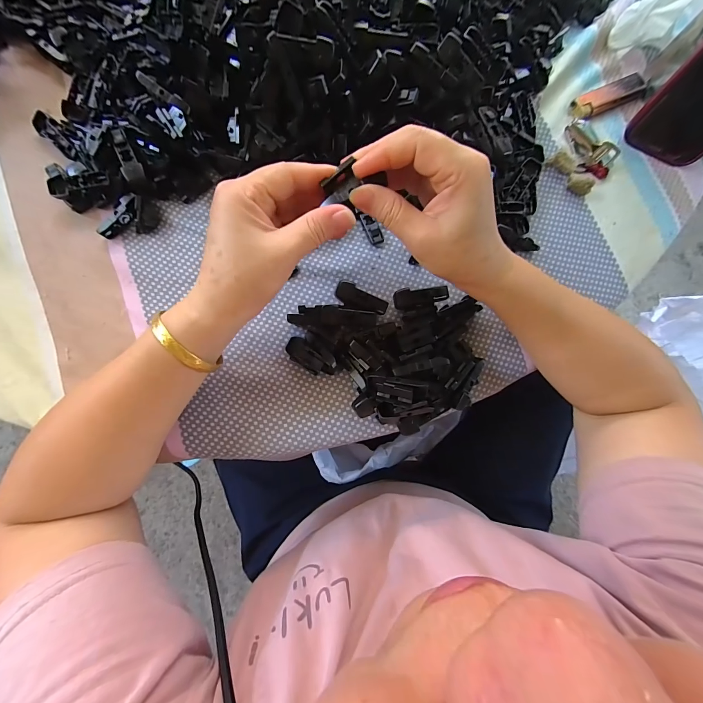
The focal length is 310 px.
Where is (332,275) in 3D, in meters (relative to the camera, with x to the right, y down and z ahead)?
(-0.017, -0.070, 0.285)

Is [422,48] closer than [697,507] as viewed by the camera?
No

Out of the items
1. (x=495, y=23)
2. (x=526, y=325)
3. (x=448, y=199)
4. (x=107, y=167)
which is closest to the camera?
(x=448, y=199)

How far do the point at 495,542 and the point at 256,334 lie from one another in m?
0.266

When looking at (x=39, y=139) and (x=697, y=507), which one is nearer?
(x=697, y=507)

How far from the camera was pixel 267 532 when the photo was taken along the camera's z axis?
0.465 m

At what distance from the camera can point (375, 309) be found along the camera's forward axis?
0.892ft

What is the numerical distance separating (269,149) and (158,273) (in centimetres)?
14.5

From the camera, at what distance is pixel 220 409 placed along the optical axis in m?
0.267

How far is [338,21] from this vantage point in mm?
234

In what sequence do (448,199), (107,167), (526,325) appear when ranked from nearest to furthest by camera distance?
(448,199) < (526,325) < (107,167)

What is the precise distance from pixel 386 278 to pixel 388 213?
98 millimetres

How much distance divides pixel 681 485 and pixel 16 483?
1.454 ft

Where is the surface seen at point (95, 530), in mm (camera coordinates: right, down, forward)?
(-178, 125, 217)

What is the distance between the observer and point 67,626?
0.550 ft

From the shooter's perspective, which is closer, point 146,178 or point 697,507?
point 697,507

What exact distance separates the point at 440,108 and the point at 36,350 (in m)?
0.401

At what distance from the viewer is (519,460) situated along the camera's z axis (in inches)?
19.71

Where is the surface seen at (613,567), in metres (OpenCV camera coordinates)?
(0.161, 0.133, 0.192)

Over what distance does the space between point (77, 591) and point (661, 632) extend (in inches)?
12.63

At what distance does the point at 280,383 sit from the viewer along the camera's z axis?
272 mm

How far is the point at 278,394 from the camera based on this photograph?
272 mm

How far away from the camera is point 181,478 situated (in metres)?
1.015
